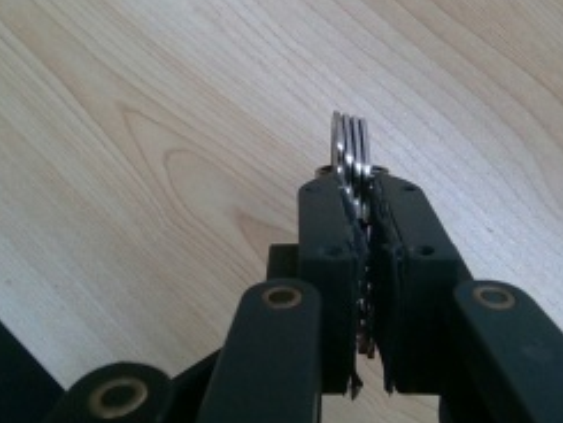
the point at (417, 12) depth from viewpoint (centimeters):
22
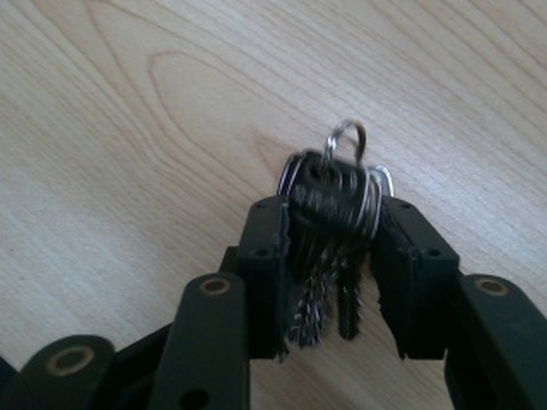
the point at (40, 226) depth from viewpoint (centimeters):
12
